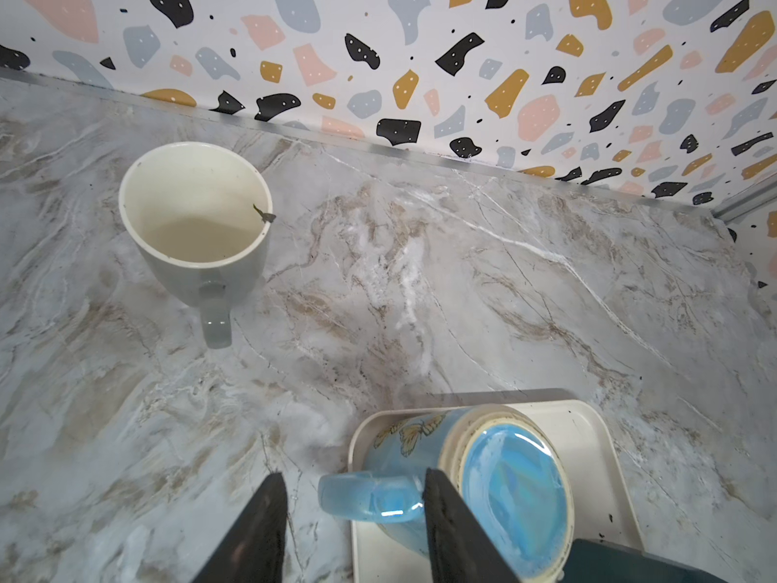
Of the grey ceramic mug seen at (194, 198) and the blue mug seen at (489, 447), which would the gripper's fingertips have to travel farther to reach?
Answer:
The grey ceramic mug
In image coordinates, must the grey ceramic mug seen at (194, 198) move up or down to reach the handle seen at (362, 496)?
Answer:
Down
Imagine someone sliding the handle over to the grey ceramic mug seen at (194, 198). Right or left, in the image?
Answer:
Left
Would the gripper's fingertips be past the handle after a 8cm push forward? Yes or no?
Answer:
Yes
